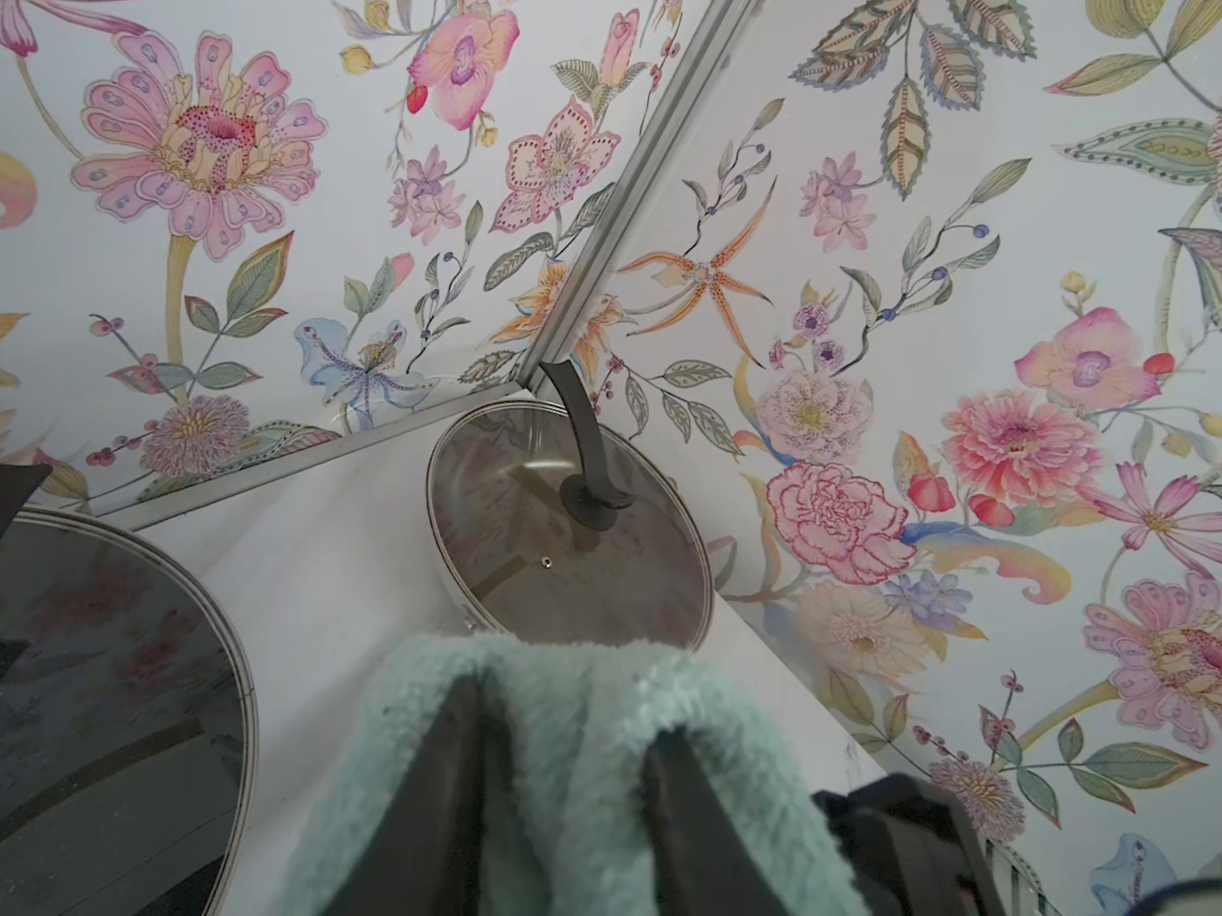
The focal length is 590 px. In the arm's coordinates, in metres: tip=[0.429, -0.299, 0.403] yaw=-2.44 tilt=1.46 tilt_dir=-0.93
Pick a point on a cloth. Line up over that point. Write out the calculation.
Cloth: pixel (569, 775)
Going straight down, the gripper lands at: (556, 712)
Offset right in the picture ≈ 0.001 m
Offset up in the picture ≈ -0.010 m
Picture right, in the arm's axes = (cos(yaw), sin(yaw)) = (cos(-2.44), sin(-2.44)) = (-0.764, -0.645)
Picture up, in the arm's axes = (-sin(yaw), cos(yaw)) = (0.645, -0.764)
Move = offset right × picture right + offset up × picture up = 0.001 × (-0.764, -0.645) + (-0.010) × (0.645, -0.764) = (-0.007, 0.007) m
New position = tip + move = (0.429, -0.299) + (-0.007, 0.007) = (0.422, -0.292) m
Length of the move = √((-0.007)² + 0.007²) = 0.010 m
Already lined up (within 0.02 m)? 0.010 < 0.02, so yes
